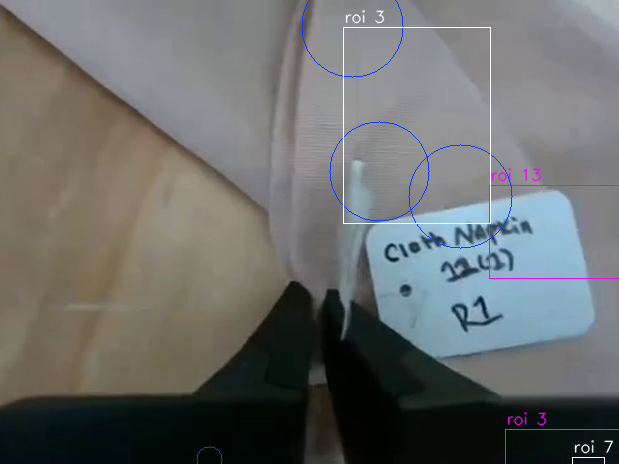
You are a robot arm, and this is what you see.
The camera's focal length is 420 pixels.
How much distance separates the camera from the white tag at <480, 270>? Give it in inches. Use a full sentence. The distance from the camera to the white tag at <480, 270> is 4.1 inches.
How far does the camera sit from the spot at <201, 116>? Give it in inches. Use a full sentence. Measured from the camera, the spot at <201, 116> is 3.9 inches away.
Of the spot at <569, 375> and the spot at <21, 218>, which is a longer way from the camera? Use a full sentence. Of the spot at <569, 375> and the spot at <21, 218>, the one sitting further away is the spot at <569, 375>.
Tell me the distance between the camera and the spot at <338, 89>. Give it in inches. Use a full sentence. In this image, the depth of the spot at <338, 89> is roughly 4.3 inches.
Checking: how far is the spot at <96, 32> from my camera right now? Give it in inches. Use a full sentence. Along the camera's viewing axis, the spot at <96, 32> is 3.7 inches out.
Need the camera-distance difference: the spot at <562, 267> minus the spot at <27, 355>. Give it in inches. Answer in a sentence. The depth of the spot at <562, 267> minus the depth of the spot at <27, 355> comes out to 1.0 inches.
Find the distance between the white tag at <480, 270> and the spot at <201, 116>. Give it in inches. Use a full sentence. The distance of the white tag at <480, 270> from the spot at <201, 116> is about 3.0 inches.
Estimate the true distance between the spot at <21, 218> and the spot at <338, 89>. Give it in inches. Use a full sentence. The estimated distance from the spot at <338, 89> to the spot at <21, 218> is 3.2 inches.
